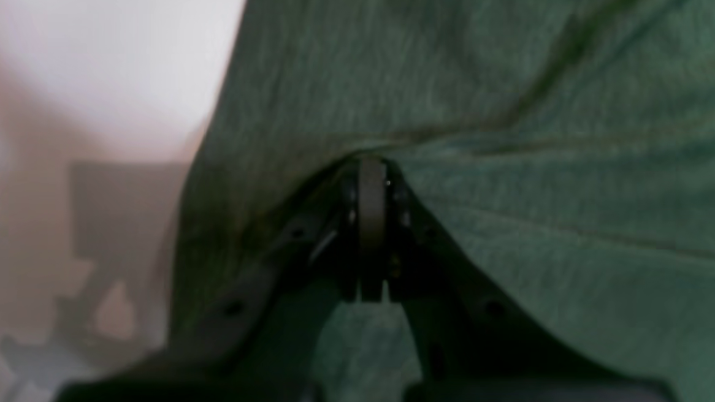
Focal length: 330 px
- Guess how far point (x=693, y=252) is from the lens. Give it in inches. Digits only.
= 5.9
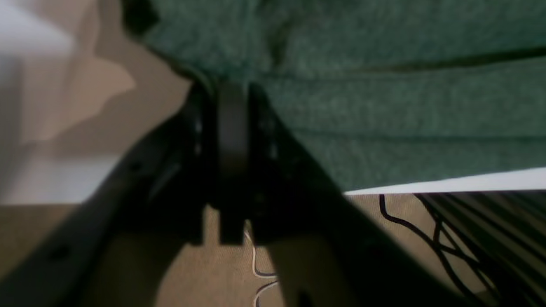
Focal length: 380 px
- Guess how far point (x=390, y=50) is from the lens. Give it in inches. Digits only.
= 5.2
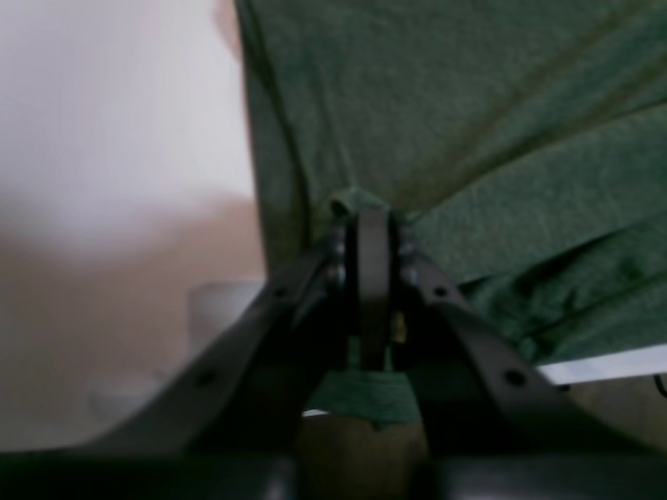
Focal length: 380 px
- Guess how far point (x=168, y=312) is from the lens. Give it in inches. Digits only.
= 7.4
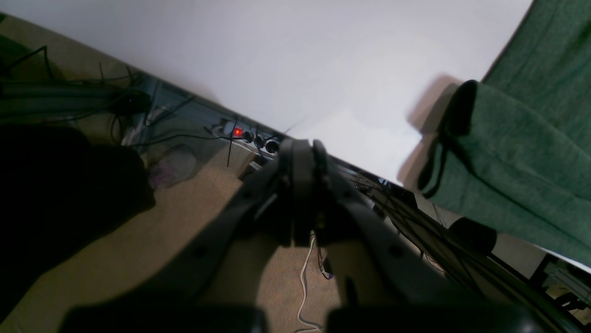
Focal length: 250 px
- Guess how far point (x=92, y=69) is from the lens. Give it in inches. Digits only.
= 28.9
